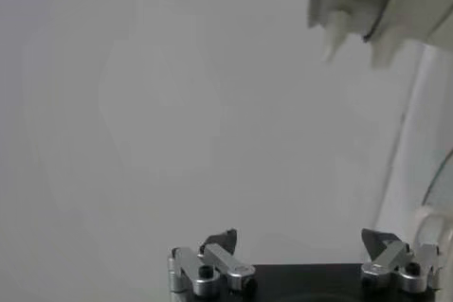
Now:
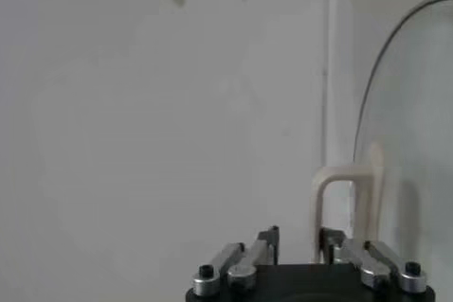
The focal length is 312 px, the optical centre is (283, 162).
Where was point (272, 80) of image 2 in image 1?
[357, 113]
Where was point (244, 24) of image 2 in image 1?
[345, 62]
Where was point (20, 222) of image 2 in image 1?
[128, 180]
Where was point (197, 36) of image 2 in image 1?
[304, 64]
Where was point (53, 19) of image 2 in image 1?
[195, 29]
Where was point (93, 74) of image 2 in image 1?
[214, 77]
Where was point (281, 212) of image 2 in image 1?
[337, 223]
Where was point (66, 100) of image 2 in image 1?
[188, 94]
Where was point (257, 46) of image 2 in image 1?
[351, 83]
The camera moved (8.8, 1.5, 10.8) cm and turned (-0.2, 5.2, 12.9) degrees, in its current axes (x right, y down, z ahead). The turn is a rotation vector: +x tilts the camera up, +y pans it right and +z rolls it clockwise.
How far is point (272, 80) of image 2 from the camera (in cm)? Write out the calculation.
Same point in image 1: (357, 113)
Lens distortion: small
Without the rotation = (357, 113) rotated by (0.2, -5.2, -12.9) degrees = (315, 101)
Parallax in x = 315 - 272 = 43 px
Pixels from centre = 315 - 283 = 32 px
Depth = (focal length × move right - pixels from centre × move ahead) / parallax = (312 × 8.8 - 32 × 10.8) / 43 = (2745.6 - 345.6) / 43 = 2400 / 43 = 55.8 cm
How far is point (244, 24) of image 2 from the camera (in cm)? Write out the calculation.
Same point in image 1: (345, 62)
Lens distortion: small
Without the rotation = (345, 62) rotated by (0.2, -5.2, -12.9) degrees = (293, 54)
Parallax in x = 293 - 244 = 49 px
Pixels from centre = 293 - 283 = 10 px
Depth = (focal length × move right - pixels from centre × move ahead) / parallax = (312 × 8.8 - 10 × 10.8) / 49 = (2745.6 - 108) / 49 = 2637.6 / 49 = 53.8 cm
